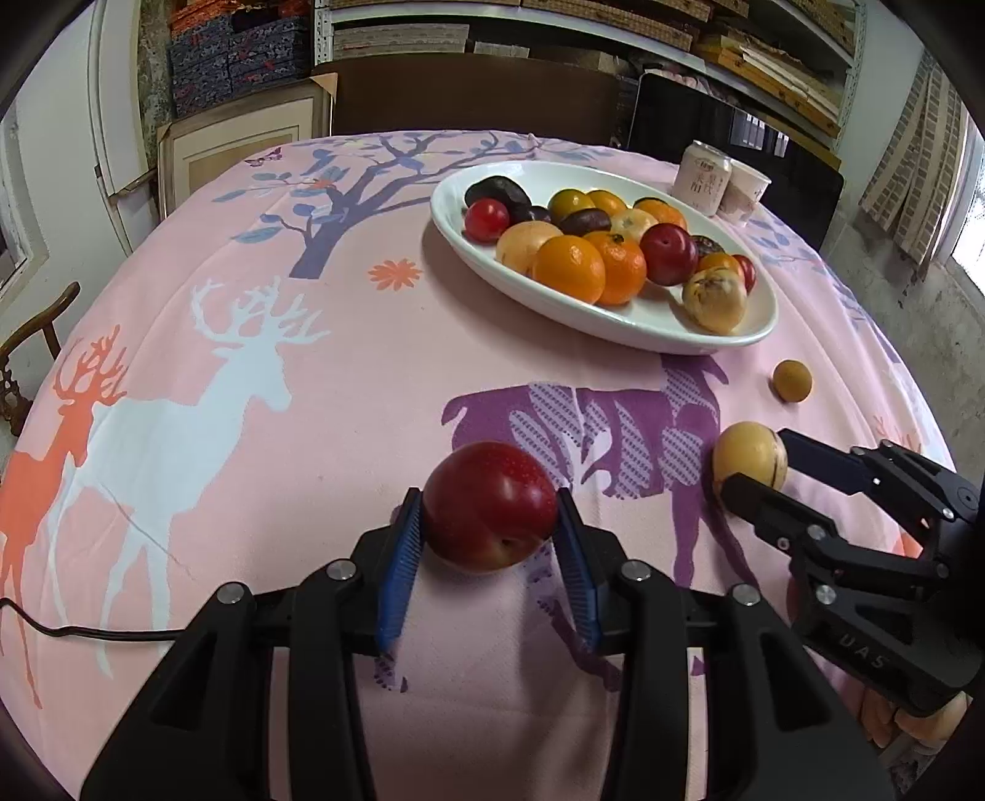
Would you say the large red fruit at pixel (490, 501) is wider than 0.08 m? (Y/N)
N.
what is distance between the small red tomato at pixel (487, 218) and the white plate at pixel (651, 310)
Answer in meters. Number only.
0.117
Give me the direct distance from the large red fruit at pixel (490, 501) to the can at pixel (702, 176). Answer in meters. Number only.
0.466
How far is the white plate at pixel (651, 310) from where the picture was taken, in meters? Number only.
0.212
